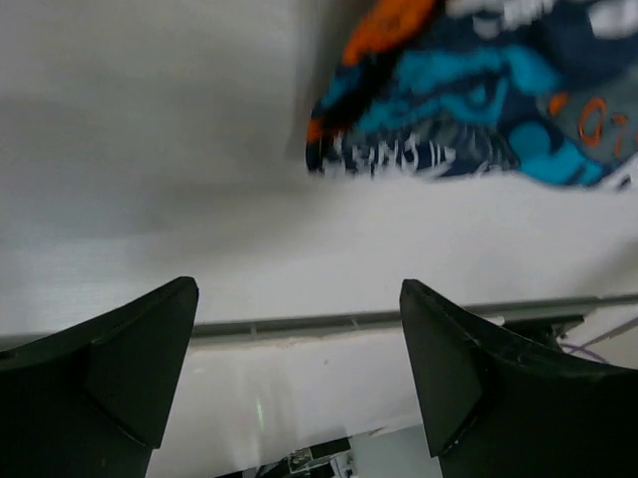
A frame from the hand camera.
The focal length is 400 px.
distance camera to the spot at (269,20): 115 millimeters
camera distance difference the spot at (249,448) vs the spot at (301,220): 397 millimeters
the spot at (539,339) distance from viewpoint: 516 millimeters
